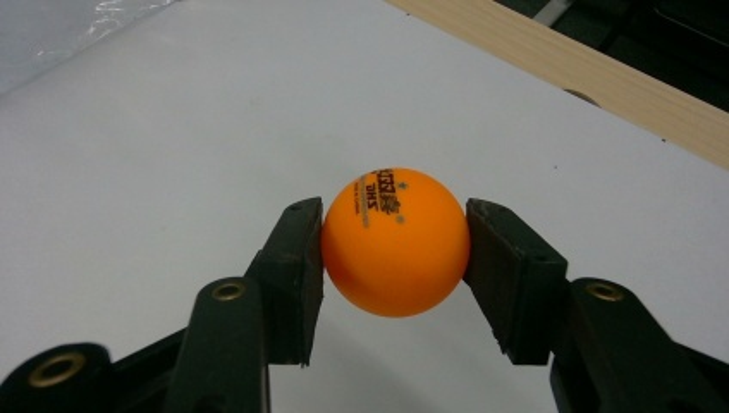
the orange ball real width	3.5 centimetres
